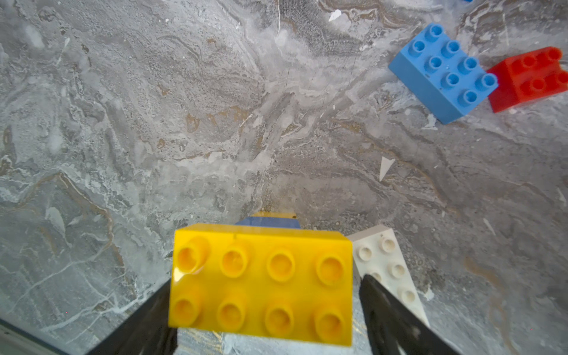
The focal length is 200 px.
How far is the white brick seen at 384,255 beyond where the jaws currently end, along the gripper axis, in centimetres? 3.7
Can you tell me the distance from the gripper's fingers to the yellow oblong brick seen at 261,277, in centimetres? 3.7
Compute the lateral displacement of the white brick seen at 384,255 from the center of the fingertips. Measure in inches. right: 3.0
